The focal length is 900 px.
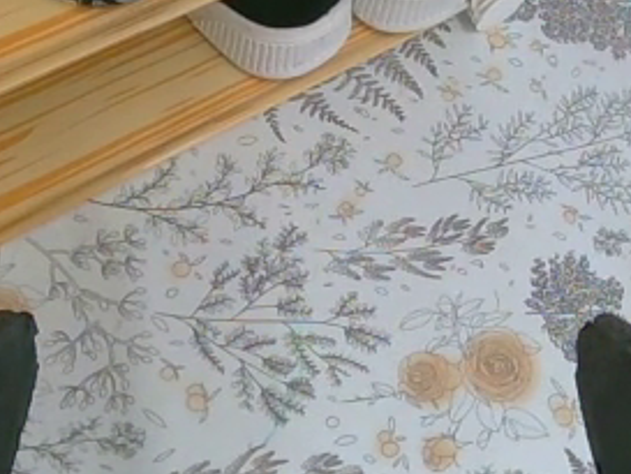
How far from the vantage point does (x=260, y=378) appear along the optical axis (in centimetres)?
46.1

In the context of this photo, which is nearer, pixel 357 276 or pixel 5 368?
pixel 5 368

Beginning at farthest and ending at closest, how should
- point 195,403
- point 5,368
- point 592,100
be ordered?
point 592,100 > point 195,403 > point 5,368

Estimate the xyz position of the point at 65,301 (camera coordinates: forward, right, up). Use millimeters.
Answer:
(457, -126, -32)

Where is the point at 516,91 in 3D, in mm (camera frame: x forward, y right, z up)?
(539, 121, 88)

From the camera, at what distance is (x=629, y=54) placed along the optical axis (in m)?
0.561

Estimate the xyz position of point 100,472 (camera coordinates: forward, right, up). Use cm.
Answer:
(43.4, -10.3, -11.3)

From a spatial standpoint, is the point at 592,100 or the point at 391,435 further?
the point at 592,100

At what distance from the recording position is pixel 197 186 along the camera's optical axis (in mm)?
487

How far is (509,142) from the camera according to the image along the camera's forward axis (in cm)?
52.7

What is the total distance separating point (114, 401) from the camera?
1.463 feet

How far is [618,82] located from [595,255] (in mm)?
117

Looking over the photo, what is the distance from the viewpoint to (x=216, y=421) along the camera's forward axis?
450 mm

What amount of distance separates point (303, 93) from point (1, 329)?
0.389 m

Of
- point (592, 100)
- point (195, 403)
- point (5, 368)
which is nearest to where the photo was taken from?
point (5, 368)

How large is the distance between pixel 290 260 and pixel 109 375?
110mm

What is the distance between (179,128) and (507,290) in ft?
0.655

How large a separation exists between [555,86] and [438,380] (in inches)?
7.80

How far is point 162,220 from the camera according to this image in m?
0.478

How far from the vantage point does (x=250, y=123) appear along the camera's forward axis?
19.85 inches

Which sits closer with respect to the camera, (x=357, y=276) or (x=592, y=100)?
(x=357, y=276)

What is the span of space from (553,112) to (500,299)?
0.125m

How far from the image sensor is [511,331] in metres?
0.491
